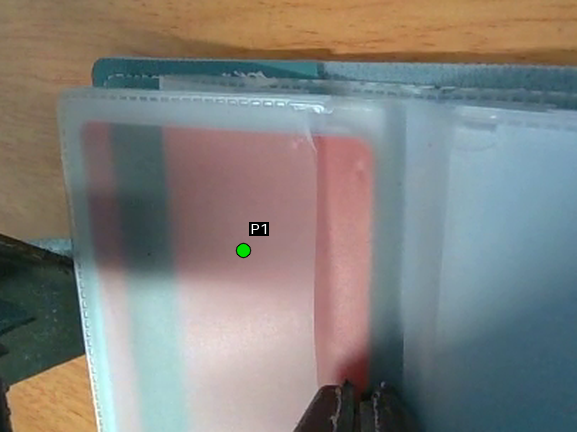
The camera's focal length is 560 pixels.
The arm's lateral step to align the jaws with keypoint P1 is 19 mm left.
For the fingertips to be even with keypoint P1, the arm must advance 12 mm.
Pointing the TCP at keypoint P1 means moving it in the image up.
